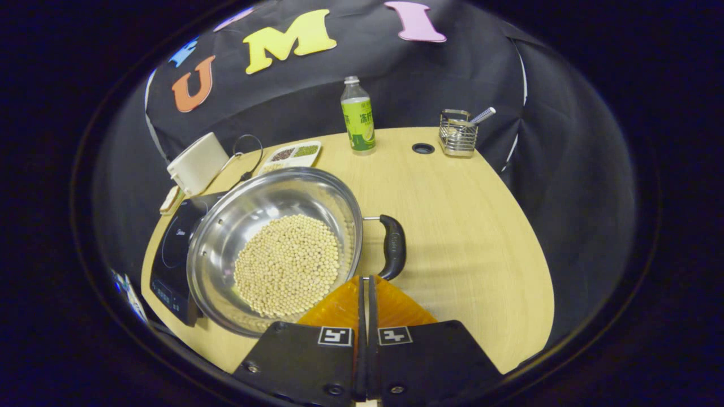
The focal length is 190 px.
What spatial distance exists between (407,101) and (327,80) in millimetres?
297

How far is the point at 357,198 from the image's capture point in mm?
321

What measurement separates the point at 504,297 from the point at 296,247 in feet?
0.982

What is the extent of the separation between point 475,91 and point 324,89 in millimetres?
553

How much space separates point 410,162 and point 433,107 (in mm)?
380

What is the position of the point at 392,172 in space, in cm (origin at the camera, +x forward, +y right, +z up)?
(35.8, 6.0, 8.3)

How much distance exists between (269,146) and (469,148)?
0.739 m

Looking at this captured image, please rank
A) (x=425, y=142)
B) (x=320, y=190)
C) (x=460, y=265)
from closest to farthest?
(x=460, y=265), (x=320, y=190), (x=425, y=142)

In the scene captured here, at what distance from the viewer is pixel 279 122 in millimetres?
594

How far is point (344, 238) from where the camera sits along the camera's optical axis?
0.236 metres

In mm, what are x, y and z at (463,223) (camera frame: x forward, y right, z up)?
(245, 152, -25)

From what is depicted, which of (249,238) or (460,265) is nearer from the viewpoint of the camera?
(460,265)

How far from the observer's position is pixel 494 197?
0.872 ft

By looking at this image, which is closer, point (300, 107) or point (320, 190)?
point (320, 190)

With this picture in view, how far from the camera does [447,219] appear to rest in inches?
10.05

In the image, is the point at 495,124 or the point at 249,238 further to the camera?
the point at 495,124

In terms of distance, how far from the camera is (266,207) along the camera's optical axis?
0.288 m

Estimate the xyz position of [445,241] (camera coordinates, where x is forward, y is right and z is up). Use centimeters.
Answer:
(23.0, 11.5, -5.2)

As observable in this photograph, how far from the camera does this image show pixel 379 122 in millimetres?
609

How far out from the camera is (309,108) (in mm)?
560

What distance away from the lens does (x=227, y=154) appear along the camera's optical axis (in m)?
0.671

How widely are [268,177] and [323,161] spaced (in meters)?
0.182

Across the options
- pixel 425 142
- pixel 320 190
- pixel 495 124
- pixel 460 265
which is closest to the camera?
pixel 460 265
